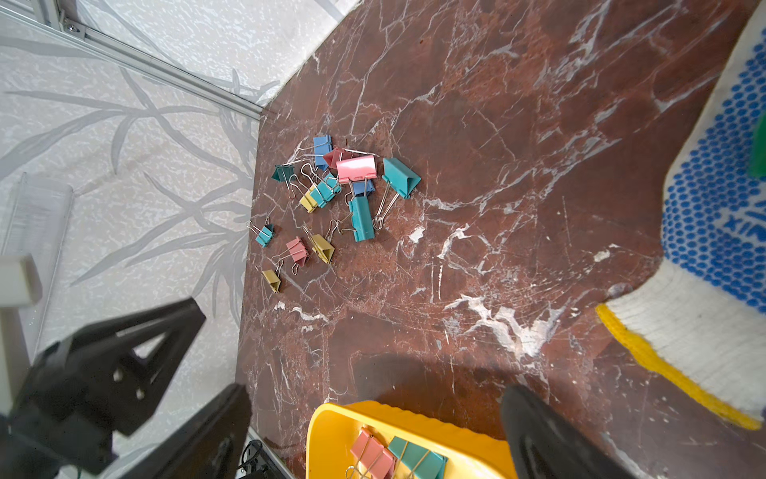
distance, fingertips to the pink clip @ (357, 168): 0.285 m
